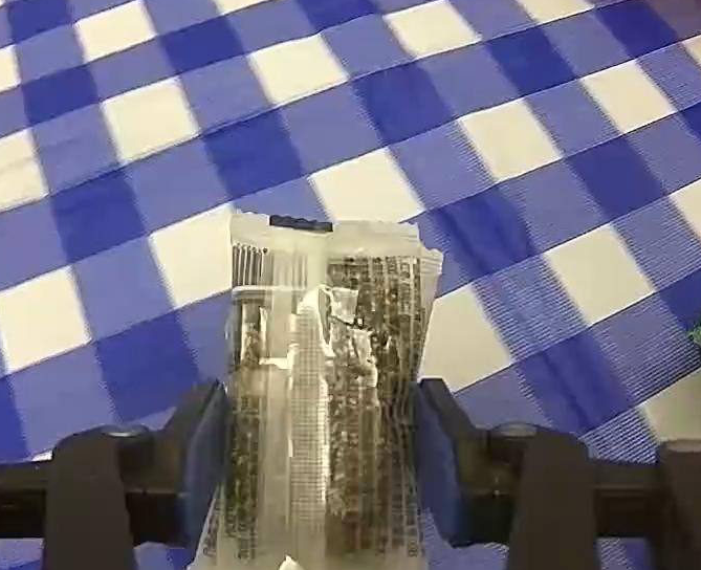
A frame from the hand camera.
Seen from the camera, the surface at <87, 318> lies at a depth of 0.226 m.
Relative to the camera, the surface at <115, 245> sits at a depth of 0.238 m.
Relative to the camera, the surface at <588, 477> sits at a depth of 0.088 m.
